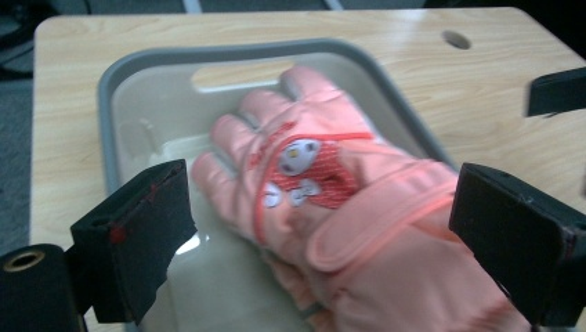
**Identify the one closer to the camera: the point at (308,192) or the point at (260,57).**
the point at (308,192)

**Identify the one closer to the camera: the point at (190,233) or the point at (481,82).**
the point at (190,233)

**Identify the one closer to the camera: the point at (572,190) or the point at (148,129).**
the point at (148,129)

